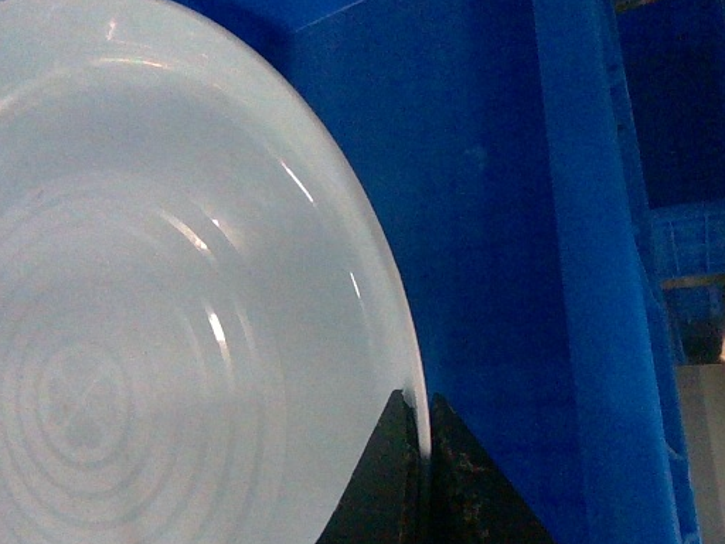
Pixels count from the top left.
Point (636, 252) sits 12 centimetres from the camera.
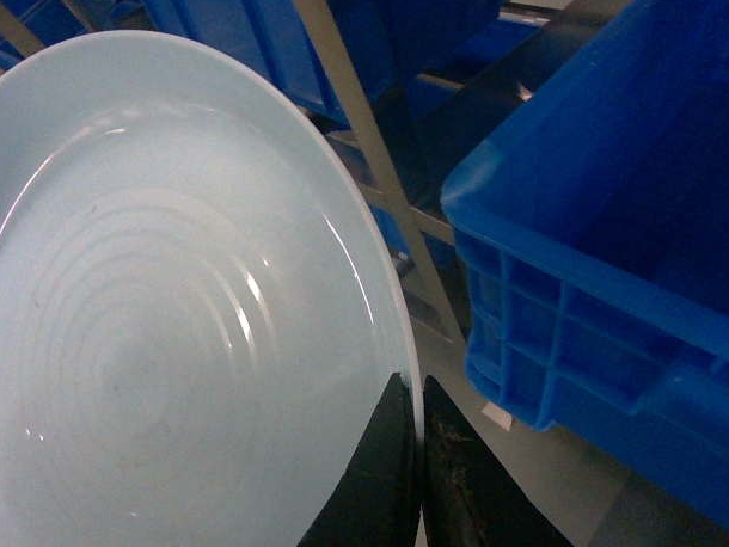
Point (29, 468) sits 14 centimetres from the camera.
